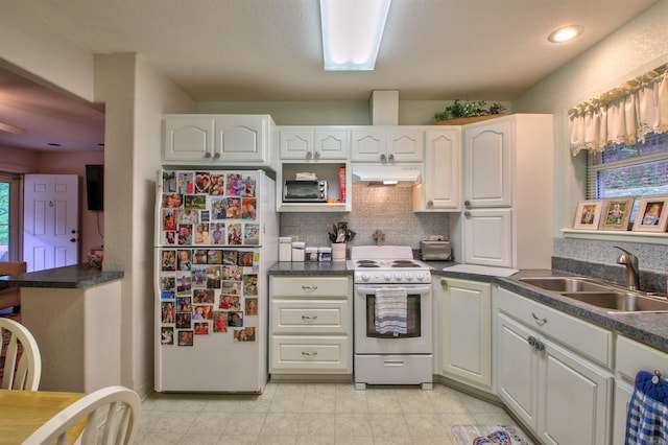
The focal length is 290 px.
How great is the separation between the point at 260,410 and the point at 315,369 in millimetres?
480

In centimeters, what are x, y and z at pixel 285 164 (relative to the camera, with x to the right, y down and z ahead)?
(-48, -57, 287)

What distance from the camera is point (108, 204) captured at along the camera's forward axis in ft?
6.84

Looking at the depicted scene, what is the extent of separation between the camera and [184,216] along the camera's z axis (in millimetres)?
2139

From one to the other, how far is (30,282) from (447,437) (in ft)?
8.79

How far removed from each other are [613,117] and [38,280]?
3.74m

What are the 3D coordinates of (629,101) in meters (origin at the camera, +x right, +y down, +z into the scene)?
(1.80, -0.73, 1.78)

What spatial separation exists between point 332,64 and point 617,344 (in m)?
2.32

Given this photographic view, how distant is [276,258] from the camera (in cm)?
268

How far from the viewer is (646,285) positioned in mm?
1646

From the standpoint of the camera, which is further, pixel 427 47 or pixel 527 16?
pixel 427 47

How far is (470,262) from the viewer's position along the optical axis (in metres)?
2.54

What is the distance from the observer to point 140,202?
2.15 m

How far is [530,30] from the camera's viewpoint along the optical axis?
1.86 meters

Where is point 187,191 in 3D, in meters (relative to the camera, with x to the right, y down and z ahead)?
(-1.08, -0.23, 2.14)

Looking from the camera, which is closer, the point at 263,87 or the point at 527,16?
the point at 527,16

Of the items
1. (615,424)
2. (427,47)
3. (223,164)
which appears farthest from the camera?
(223,164)

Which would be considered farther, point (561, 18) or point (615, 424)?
point (561, 18)

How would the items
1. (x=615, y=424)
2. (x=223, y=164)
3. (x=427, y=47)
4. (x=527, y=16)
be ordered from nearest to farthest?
(x=615, y=424) < (x=527, y=16) < (x=427, y=47) < (x=223, y=164)

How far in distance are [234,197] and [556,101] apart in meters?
2.67

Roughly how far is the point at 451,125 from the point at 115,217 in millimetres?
2815

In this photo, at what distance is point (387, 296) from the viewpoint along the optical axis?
2.22 metres

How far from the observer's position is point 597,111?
200cm
